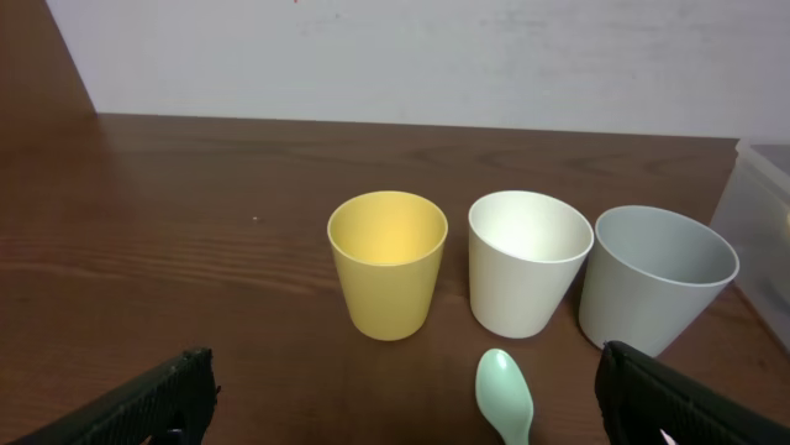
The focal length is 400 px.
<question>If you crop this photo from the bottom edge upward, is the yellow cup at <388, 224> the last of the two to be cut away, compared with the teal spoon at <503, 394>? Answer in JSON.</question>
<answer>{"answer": "yes"}</answer>
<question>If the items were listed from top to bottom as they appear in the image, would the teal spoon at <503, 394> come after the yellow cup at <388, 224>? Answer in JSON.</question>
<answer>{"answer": "yes"}</answer>
